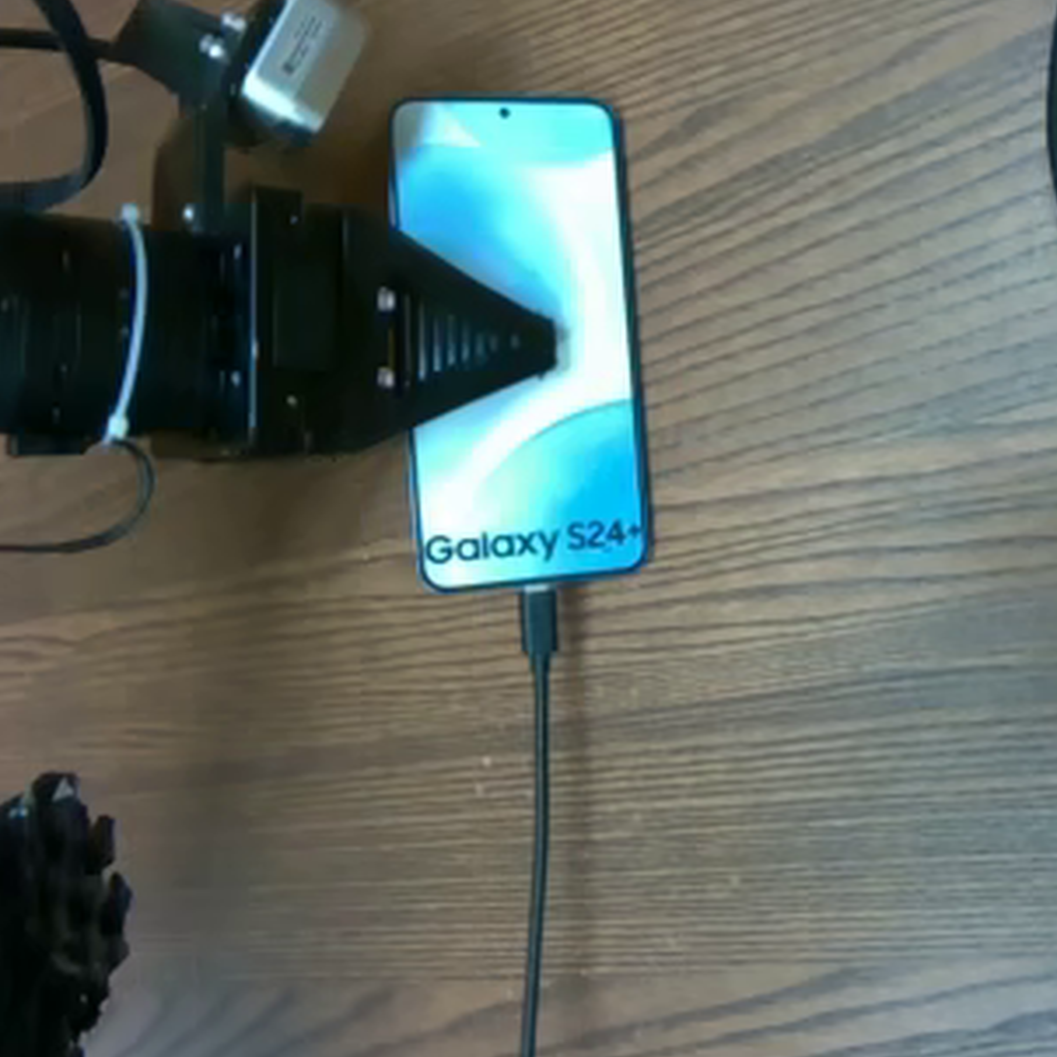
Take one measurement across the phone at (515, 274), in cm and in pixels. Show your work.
Physical size ≈ 16.1 cm
Endpoints: (504, 98), (536, 583)
Size in the image = √((536 − 504)² + (583 − 98)²) = 486 px
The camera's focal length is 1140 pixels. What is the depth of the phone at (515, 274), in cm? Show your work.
Depth = focal length × physical size / size in the image = 1140 × 16.1 / 486 = 37.8 cm
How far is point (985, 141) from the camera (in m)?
0.344
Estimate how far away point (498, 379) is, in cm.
34.4
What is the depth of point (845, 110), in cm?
35.9
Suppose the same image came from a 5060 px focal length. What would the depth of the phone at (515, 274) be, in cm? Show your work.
Depth = focal length × physical size / size in the image = 5060 × 16.1 / 486 = 167.6 cm
